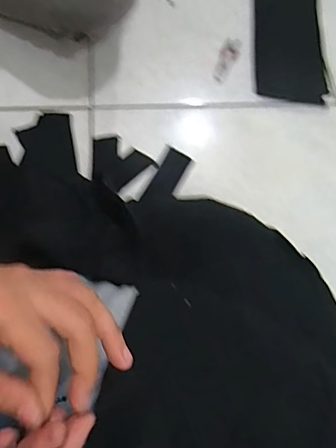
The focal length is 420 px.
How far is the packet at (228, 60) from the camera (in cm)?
71.6
